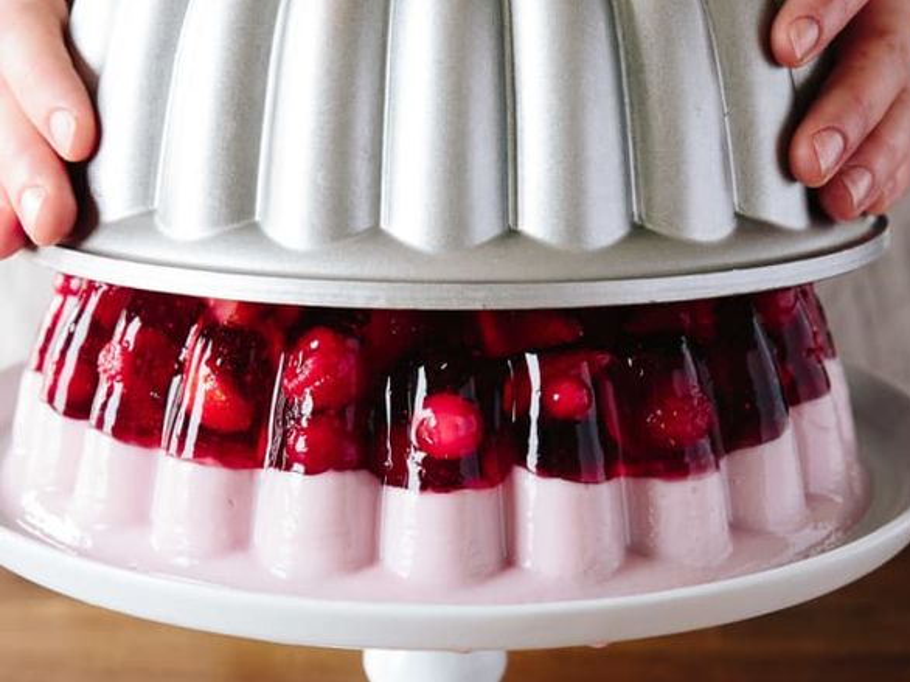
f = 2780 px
Prompt: What's the distance to the metal bundt pan from the camera position? (in cm)
Response: about 79.6 cm

